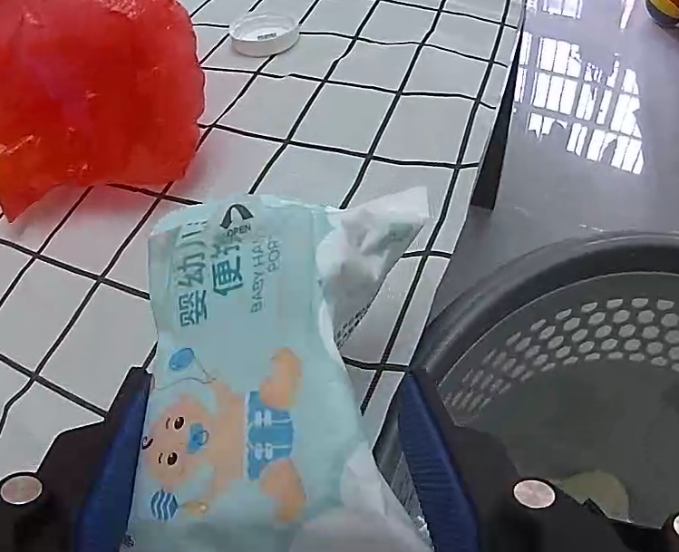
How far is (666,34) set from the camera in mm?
1671

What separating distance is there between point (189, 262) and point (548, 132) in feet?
4.716

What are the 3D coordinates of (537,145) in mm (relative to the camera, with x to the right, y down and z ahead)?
(512, -327, 1339)

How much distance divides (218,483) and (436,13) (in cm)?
30.1

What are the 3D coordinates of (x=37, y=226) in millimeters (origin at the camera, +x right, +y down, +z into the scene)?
(-135, -22, 224)

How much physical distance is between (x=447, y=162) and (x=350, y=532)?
0.560 feet

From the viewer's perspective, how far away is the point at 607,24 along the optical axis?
1.716m

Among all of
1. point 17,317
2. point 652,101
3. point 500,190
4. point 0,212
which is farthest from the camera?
point 652,101

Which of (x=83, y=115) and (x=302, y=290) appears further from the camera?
(x=83, y=115)

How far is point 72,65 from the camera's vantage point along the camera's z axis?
0.177 meters

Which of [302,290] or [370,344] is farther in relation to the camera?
[370,344]

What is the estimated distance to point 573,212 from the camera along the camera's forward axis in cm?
120.3

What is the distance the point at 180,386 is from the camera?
101mm

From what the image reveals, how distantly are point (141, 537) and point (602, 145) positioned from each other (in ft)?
4.918

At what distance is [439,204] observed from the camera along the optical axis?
0.697ft

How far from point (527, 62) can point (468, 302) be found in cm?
159.7

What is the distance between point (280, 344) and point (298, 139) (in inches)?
6.34

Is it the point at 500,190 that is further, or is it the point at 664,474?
the point at 500,190

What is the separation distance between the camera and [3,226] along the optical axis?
0.226 m

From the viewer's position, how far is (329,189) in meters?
0.223

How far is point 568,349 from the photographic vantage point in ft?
0.915

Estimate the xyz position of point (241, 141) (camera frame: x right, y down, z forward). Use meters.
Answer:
(-0.044, -0.061, 0.246)

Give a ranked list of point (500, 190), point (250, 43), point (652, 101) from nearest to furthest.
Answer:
point (250, 43)
point (500, 190)
point (652, 101)
